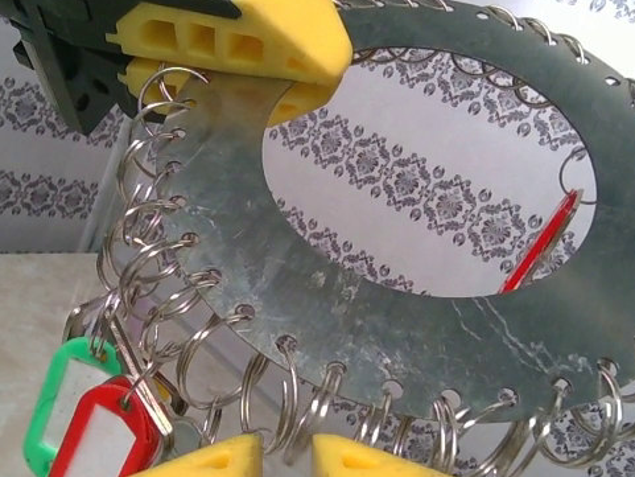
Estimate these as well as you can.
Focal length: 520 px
To centre the green tag seen at column 40, row 449, which direction would be counterproductive to pan, left or right?
Answer: Right
Would the green tag seen at column 40, row 449 be cut away before the middle if you cropped the photo bit by bit from its left side?
Answer: Yes
